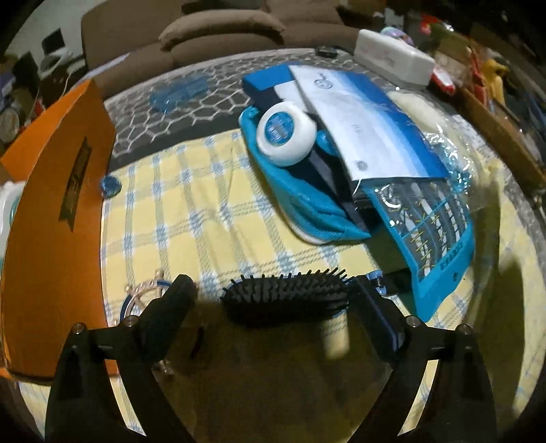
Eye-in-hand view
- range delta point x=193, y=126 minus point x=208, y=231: 7.2 cm
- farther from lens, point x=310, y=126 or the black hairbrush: point x=310, y=126
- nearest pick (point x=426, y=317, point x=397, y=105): point x=426, y=317
